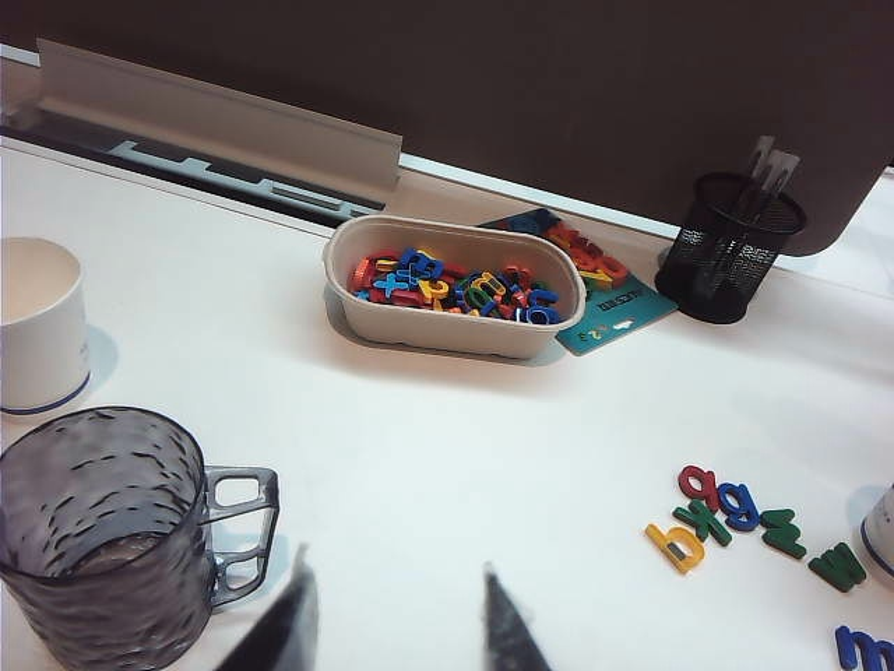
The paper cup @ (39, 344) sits 12.0 inches from the gripper's fingertips.
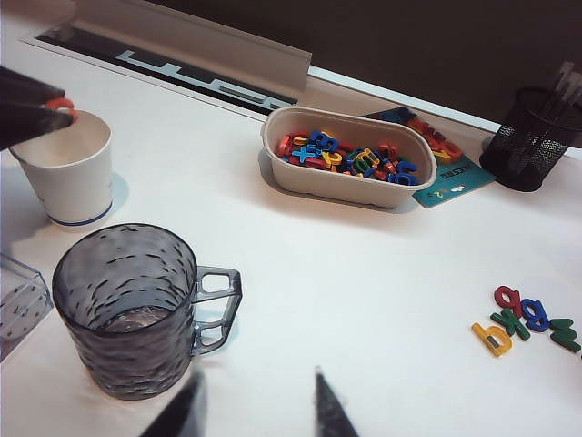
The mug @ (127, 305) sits 9.7 inches from the gripper's fingertips.
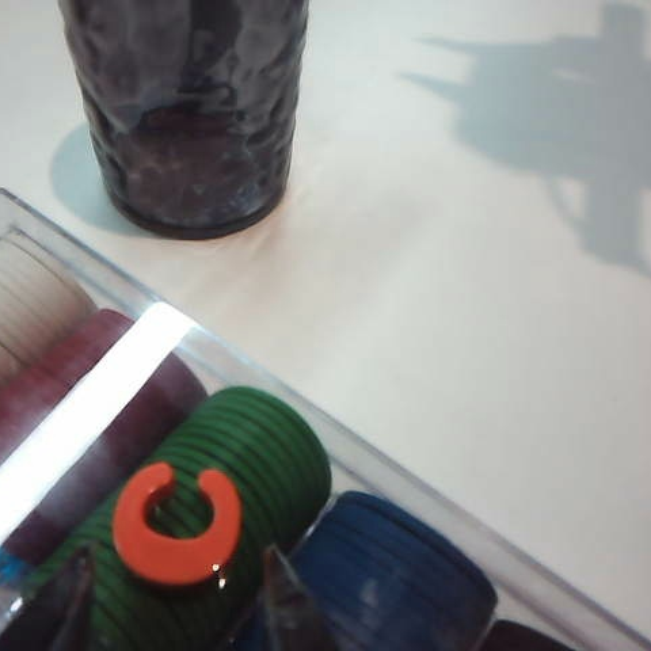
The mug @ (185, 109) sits 5.2 inches from the gripper's fingertips.
